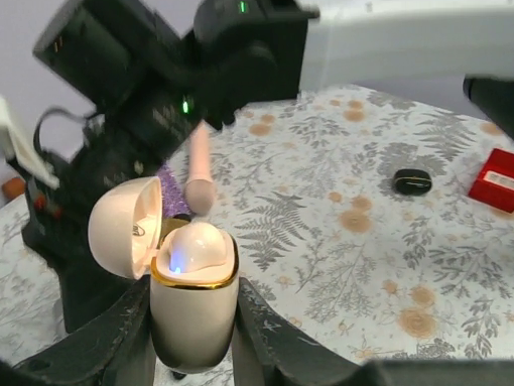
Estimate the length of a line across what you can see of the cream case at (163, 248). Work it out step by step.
Actual size ≈ 5.1 cm
Opposite edges: (121, 184), (227, 347)
Size in the image = √((227 − 121)² + (347 − 184)²) = 194 px
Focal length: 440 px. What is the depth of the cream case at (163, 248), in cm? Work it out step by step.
Distance from the camera = focal length × actual size / size in the image = 440 × 5.1 / 194 = 11.6 cm
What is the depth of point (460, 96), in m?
0.807
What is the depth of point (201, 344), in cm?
10.5
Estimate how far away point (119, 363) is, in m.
0.077
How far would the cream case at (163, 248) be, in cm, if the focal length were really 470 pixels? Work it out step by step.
Distance from the camera = focal length × actual size / size in the image = 470 × 5.1 / 194 = 12.4 cm
